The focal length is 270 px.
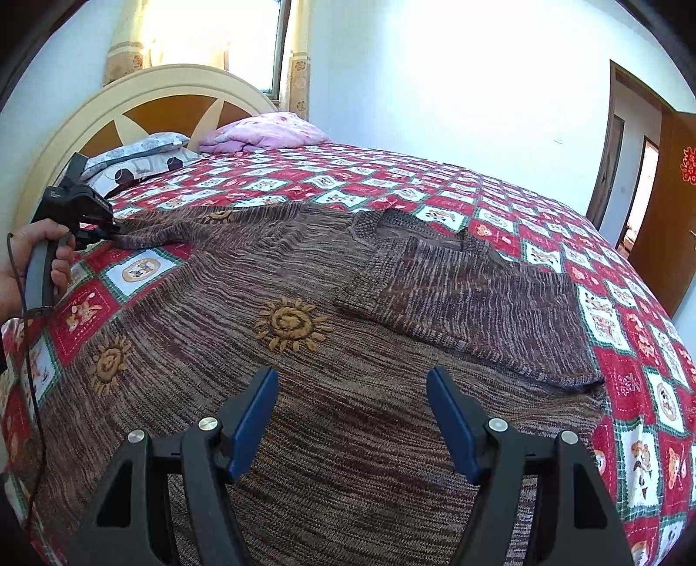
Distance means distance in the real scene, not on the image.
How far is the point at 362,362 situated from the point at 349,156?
3.263ft

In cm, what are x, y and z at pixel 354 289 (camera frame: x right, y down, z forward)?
(0.3, -0.8, 21.9)

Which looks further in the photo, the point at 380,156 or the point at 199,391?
the point at 380,156

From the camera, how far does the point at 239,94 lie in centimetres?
113.6

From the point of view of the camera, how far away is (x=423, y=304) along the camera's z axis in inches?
8.14

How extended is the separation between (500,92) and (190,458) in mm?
2416

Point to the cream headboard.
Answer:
(144, 91)

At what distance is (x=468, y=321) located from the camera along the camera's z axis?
19.8 centimetres

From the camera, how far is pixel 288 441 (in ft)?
0.397

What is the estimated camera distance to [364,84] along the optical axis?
5.607 feet

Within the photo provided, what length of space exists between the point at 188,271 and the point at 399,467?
0.814 feet

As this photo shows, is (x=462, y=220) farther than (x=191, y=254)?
Yes

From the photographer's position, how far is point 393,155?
1.118 m

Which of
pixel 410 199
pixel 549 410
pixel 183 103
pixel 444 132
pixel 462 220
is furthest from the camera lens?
pixel 444 132

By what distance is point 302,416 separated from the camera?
13.2 centimetres

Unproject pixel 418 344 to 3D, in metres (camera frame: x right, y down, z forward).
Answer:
(0.047, 0.031, 0.179)

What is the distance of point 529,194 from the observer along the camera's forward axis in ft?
2.947

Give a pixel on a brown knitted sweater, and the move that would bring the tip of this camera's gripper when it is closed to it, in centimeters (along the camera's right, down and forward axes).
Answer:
(304, 392), offset (-2.7, 1.5, 1.4)

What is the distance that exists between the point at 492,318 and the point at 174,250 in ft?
1.167

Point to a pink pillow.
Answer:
[265,132]
